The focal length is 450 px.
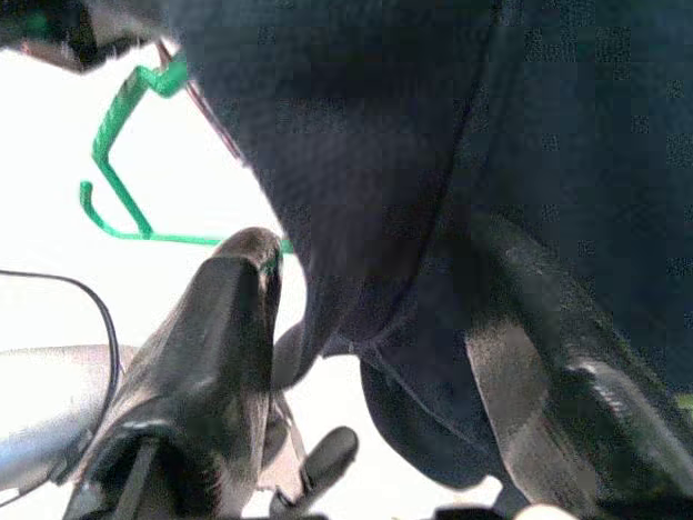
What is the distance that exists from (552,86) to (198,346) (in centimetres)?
7.8

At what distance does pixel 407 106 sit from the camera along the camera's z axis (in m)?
0.072

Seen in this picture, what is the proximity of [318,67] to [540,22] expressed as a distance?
0.145 ft

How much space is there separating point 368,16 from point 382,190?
0.090 ft

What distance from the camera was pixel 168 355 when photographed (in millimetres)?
61

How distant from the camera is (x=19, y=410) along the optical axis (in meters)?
0.256

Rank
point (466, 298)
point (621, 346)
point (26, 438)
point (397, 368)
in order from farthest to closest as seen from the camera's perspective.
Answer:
point (26, 438) → point (397, 368) → point (466, 298) → point (621, 346)

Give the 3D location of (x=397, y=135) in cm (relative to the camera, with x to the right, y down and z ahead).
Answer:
(0.8, -2.1, 7.3)

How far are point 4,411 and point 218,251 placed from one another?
0.851 feet

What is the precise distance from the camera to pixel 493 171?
0.292 ft

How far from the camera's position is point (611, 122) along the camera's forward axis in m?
0.088

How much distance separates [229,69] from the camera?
60mm

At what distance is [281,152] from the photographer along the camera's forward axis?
67 millimetres

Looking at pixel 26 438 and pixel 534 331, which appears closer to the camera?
pixel 534 331

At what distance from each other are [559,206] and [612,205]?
0.035 ft

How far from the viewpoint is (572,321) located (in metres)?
0.063

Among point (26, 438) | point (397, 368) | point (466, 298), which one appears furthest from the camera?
point (26, 438)

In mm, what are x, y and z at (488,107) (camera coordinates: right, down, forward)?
(25, -28, 80)

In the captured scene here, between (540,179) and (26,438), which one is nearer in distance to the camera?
(540,179)

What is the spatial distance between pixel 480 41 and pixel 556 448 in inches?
2.47

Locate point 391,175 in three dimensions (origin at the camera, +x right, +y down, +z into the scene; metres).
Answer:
(0.008, -0.015, 0.076)

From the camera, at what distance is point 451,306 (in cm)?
10.3

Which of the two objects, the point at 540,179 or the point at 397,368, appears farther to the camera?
the point at 397,368
